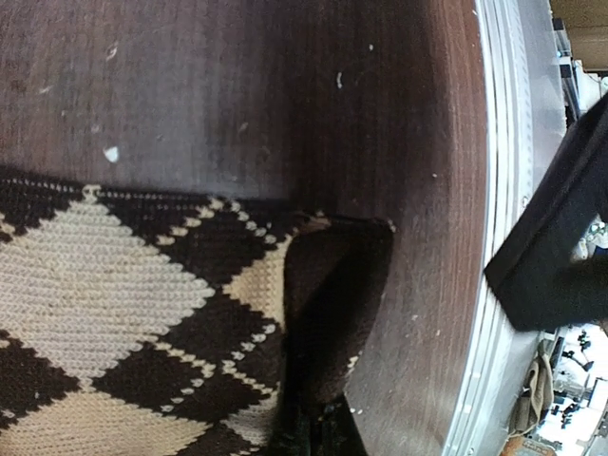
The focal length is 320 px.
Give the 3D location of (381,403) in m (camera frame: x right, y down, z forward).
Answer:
(0.032, 0.077, 0.133)

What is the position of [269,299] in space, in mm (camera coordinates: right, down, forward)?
(-10, 15, 74)

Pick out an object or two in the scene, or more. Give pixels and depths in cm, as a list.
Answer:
- ribbed metal rail [490,237]: 19.6 cm

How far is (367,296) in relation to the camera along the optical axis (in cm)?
8.8

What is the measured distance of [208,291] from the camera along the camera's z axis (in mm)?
65

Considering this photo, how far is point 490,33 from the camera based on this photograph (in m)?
0.177

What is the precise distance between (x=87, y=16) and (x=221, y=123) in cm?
4.1

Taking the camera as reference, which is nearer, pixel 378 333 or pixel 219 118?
pixel 219 118

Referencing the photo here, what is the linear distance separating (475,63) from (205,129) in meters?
0.176

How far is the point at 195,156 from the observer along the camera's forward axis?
67mm

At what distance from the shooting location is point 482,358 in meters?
0.230

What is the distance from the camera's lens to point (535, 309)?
6.7 cm

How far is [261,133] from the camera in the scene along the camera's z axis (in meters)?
0.078

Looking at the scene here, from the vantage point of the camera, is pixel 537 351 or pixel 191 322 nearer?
pixel 191 322

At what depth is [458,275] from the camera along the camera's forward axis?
166 millimetres

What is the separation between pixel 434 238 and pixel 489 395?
0.247 m

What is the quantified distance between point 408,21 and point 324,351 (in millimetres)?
133

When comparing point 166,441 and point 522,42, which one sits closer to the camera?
point 166,441
